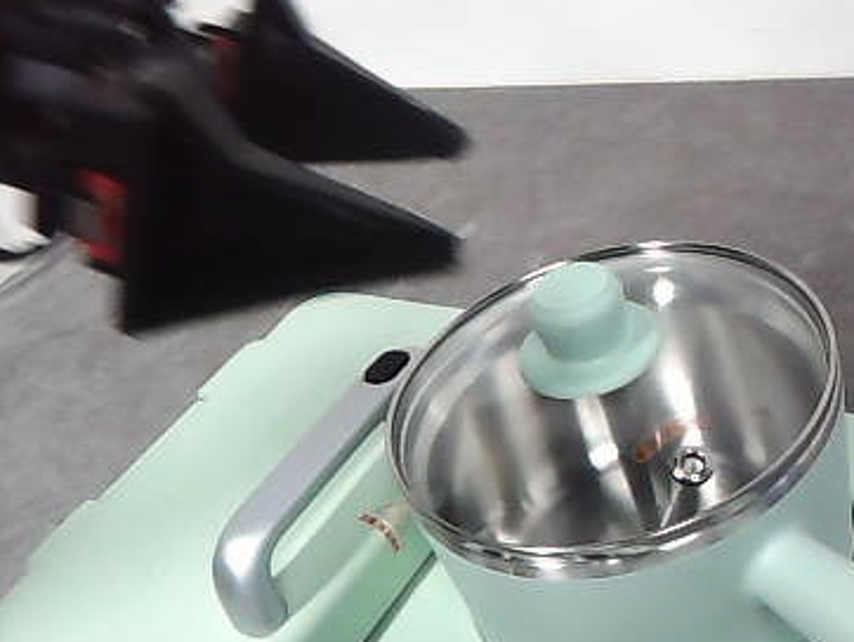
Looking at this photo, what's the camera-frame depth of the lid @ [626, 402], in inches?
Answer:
It's 13.8 in away.
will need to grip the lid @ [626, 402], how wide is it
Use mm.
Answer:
99 mm, roughly.
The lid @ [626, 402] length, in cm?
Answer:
It measures roughly 15.1 cm.
